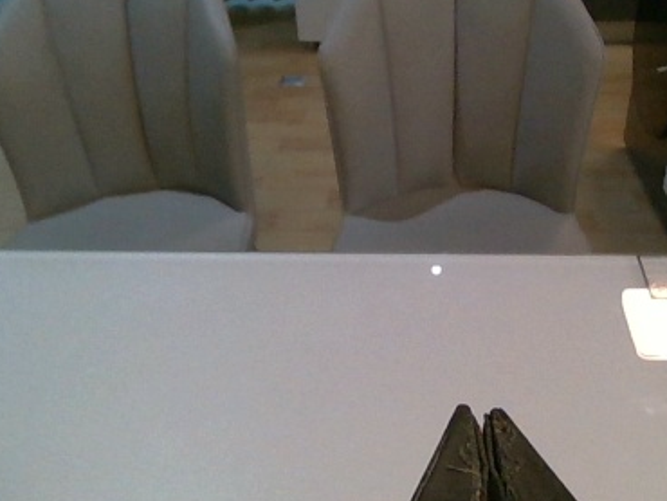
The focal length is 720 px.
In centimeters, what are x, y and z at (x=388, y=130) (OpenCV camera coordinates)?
(9.7, -20.9, 125.7)

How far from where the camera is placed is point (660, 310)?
66.0 cm

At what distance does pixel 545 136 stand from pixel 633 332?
0.632m

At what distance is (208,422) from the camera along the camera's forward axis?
1.952ft

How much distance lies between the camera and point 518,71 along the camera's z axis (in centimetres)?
118.3

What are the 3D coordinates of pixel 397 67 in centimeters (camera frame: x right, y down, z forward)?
(10.8, -30.5, 120.4)

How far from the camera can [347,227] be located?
131.6 centimetres

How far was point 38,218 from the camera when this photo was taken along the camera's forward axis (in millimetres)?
1461

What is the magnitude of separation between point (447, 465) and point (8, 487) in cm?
55.6

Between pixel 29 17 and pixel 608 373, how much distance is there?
1099 mm

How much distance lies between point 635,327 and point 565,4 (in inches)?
25.45

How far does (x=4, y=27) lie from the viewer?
1.244m

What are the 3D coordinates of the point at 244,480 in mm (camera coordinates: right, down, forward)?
(-66, 171, 540)

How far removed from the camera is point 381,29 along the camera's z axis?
1.172 meters

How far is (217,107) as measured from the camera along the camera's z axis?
1.286m

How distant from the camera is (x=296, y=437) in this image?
0.572 m
